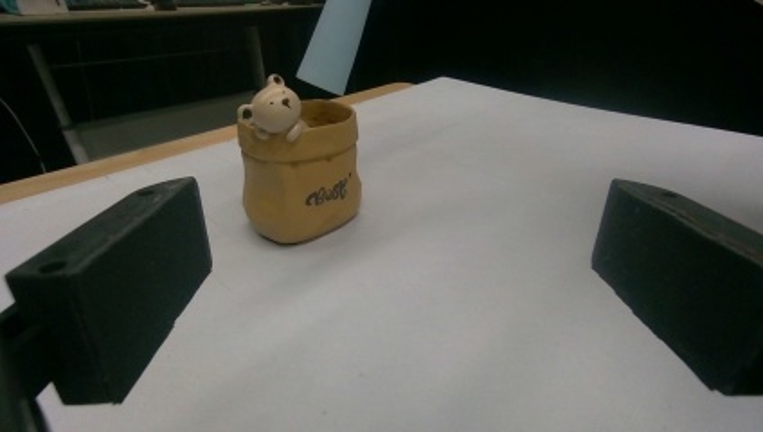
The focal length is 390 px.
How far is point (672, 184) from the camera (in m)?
0.34
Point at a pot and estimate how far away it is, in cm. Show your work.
Location: (301, 177)
Edges: (295, 94), (304, 242)
Span in pixels = √((304 − 295)² + (242 − 94)²) = 148 px
Actual span ≈ 9.4 cm
Depth = focal length × actual span / span in pixels = 390 × 9.4 / 148 = 24.8 cm
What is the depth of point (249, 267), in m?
0.24
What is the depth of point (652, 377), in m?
0.18
